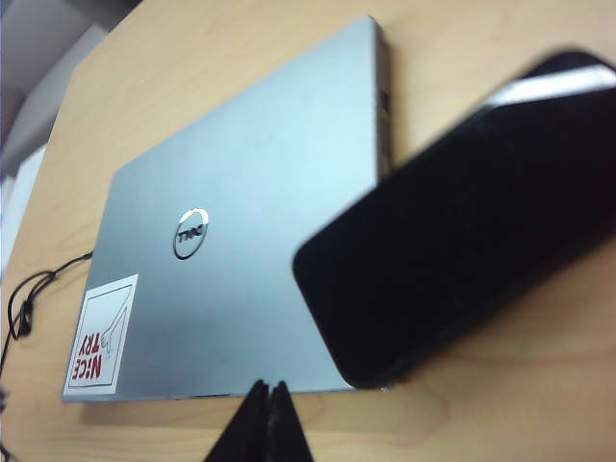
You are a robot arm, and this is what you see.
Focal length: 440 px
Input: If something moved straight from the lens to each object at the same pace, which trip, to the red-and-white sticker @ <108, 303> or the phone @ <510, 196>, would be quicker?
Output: the phone
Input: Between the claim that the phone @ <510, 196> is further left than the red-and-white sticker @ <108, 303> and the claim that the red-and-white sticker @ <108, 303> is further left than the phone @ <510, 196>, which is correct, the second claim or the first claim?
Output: the second claim
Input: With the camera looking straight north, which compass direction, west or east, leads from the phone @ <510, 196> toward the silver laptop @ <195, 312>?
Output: west
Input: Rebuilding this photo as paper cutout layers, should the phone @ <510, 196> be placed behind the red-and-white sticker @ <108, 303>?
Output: no
